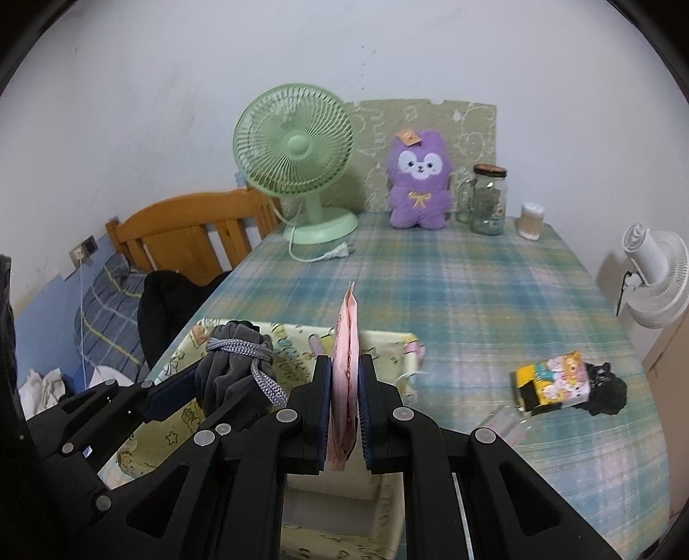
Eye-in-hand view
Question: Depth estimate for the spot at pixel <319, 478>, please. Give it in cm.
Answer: 18.4 centimeters from the camera.

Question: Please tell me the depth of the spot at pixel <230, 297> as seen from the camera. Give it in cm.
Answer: The depth is 42.7 centimeters.

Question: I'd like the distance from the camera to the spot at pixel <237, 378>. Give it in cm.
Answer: I'd say 12.7 centimeters.

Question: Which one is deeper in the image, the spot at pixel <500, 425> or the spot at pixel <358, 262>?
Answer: The spot at pixel <358, 262>, by depth.

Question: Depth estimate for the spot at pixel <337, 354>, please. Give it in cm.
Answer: Maybe 11.6 centimeters.

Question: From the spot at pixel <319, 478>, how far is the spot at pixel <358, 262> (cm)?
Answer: Just about 34.9 centimeters.

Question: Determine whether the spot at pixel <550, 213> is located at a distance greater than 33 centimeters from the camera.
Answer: Yes

